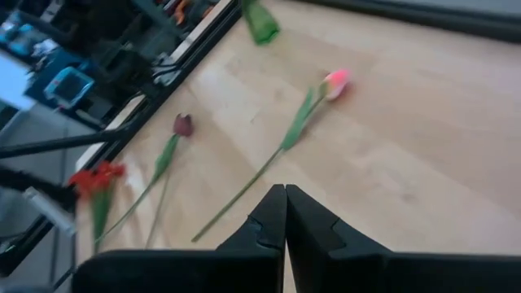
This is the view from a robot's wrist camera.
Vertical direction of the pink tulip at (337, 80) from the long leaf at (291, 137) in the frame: up
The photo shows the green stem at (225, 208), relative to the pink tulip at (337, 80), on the left.
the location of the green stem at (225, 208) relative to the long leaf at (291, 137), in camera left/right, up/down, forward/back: 99mm to the left, 107mm down and 10mm forward
